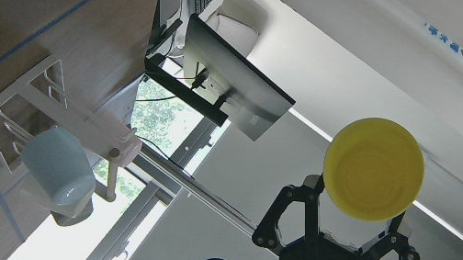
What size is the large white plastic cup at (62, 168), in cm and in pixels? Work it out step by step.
Physical span ≈ 10.2 cm
Opposite edges: (39, 135), (83, 197)
Apparent span = sqrt((83 - 39)^2 + (197 - 135)^2) = 76 px
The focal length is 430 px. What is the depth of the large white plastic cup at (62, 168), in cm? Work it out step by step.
Distance from the camera = focal length * physical span / apparent span = 430 * 10.2 / 76 = 57.7 cm
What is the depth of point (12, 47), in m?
0.53
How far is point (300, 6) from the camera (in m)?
2.37
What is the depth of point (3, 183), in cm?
75.9
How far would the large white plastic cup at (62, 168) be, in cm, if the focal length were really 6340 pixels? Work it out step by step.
Distance from the camera = focal length * physical span / apparent span = 6340 * 10.2 / 76 = 850.9 cm
